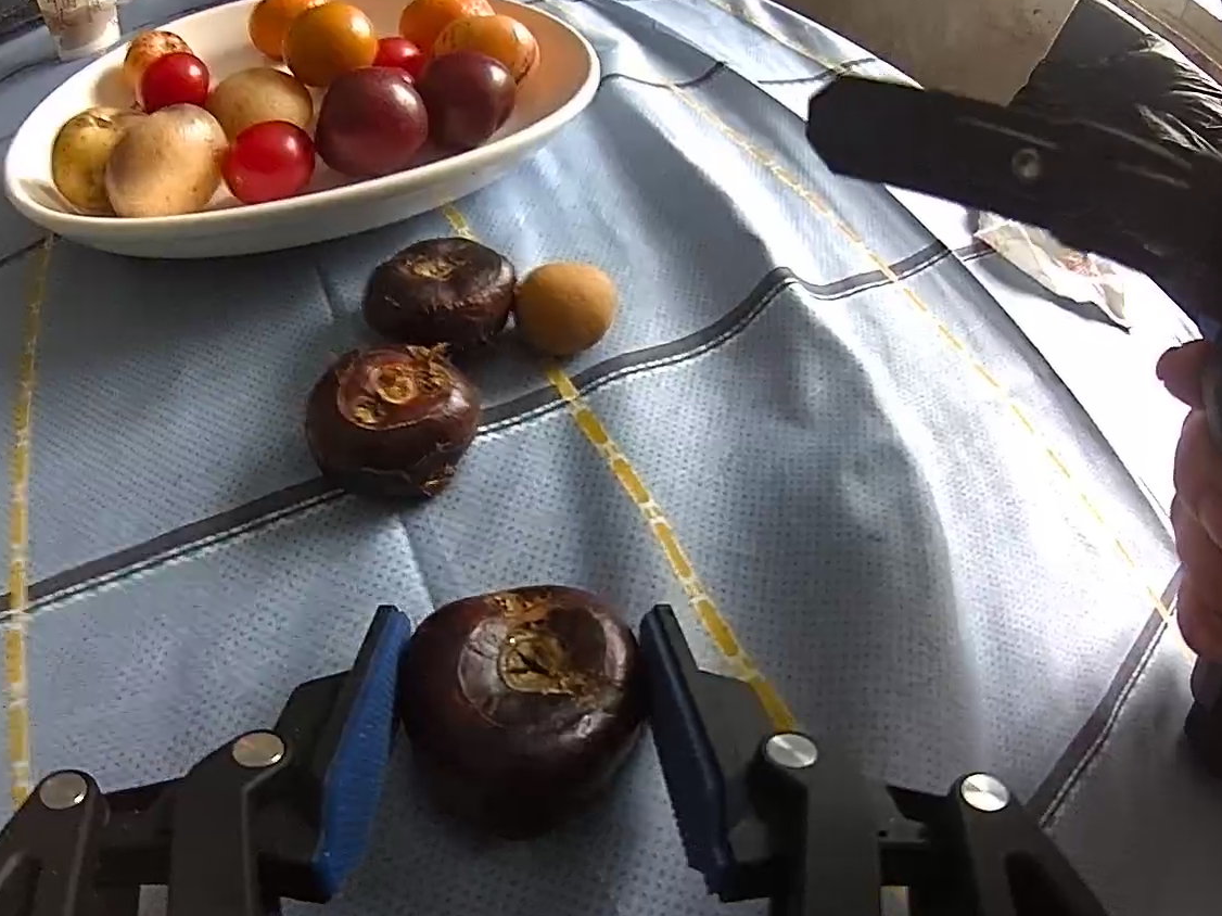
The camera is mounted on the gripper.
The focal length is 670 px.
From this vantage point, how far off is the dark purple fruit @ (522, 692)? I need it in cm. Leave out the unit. 10.4
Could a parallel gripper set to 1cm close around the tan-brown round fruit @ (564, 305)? no
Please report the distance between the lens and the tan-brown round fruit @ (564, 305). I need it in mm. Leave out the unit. 172
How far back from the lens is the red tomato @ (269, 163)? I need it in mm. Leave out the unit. 189
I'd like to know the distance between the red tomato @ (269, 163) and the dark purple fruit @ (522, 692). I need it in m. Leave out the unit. 0.178
